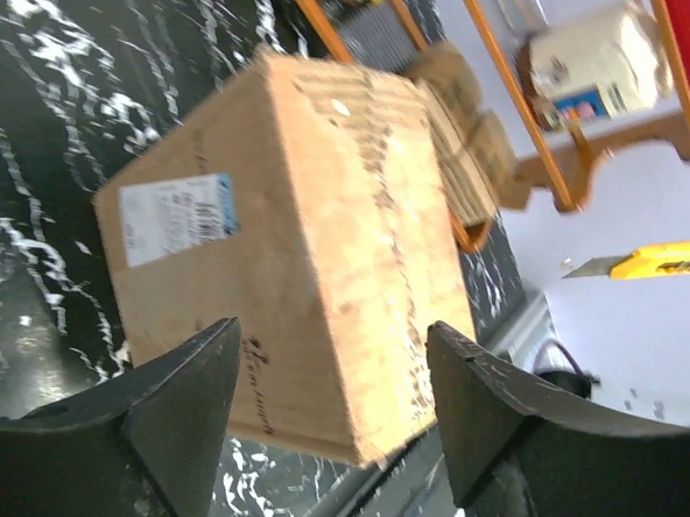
**Would you say the white shipping label at x=177, y=219 sits under 10 cm away from the camera?**
No.

**Need the camera-distance difference: the spot at x=100, y=352 minus the knife at x=662, y=259. In cm, please.**
11.3

**Of the two, the spot at x=596, y=110 and the spot at x=537, y=468, which is closest to the camera?**
spot at x=537, y=468

**Is the spot at x=333, y=507 or is the spot at x=124, y=157 the farther one from the camera?**
spot at x=333, y=507

